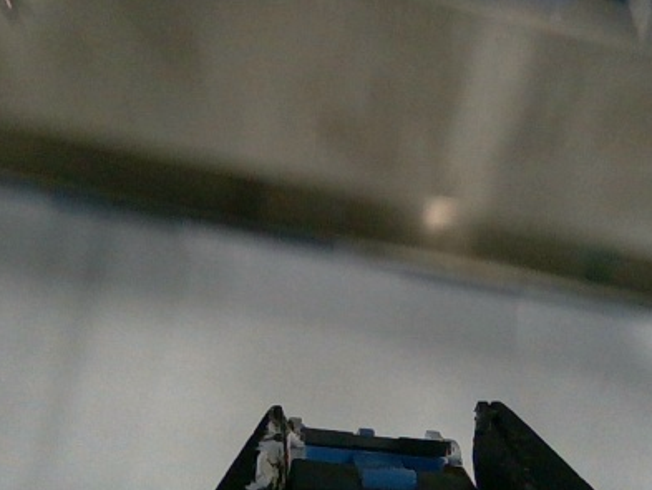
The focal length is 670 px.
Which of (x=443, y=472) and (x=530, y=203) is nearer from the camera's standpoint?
(x=443, y=472)

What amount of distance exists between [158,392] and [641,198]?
171 millimetres

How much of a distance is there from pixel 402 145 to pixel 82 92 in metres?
0.083

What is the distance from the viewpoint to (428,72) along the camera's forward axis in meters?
0.161

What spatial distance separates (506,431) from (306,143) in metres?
0.109

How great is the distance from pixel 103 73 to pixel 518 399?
0.195 metres

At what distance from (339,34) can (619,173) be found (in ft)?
0.287

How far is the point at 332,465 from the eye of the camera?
0.086m

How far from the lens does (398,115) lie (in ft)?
0.566

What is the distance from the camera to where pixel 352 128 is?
0.176m

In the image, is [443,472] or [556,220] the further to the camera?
[556,220]

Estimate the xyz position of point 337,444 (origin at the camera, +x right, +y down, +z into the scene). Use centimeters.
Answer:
(0.2, 2.8, 9.2)

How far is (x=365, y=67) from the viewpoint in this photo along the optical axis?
0.161 metres

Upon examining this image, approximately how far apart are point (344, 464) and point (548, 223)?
0.126 metres

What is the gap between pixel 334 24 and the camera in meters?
0.154

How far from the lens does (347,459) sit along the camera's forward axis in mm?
88

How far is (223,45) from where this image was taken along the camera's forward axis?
15.9cm

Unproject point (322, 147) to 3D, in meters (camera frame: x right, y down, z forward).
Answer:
(-0.001, -0.026, 0.180)

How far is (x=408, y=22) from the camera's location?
5.98 inches

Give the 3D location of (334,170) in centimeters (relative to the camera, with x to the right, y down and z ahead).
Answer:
(0.2, -2.0, 18.6)
